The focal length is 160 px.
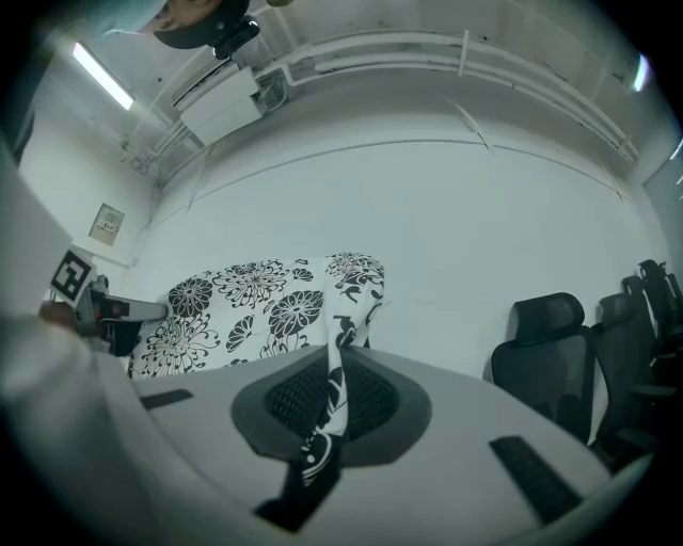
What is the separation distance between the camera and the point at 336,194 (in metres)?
0.262

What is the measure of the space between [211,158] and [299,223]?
0.591m

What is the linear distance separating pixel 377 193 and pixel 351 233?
0.260 feet

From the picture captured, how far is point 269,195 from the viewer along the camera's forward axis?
306mm

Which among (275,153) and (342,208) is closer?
(342,208)

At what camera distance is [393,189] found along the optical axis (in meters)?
0.235

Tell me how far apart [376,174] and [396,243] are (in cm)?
13.3

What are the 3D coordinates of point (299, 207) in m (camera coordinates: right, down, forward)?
(-0.075, -0.111, 0.276)

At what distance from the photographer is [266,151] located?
1.138 ft

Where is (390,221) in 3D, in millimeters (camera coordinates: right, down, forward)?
(71, -70, 225)

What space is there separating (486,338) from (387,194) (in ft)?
0.807

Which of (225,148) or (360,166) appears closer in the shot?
(360,166)

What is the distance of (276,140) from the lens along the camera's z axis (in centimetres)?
34.3

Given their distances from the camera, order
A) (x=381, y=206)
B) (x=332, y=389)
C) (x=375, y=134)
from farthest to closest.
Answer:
1. (x=375, y=134)
2. (x=381, y=206)
3. (x=332, y=389)

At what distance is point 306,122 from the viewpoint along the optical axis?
0.322 m

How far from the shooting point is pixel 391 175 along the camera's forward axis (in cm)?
24.2

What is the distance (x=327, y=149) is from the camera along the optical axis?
29.5 centimetres
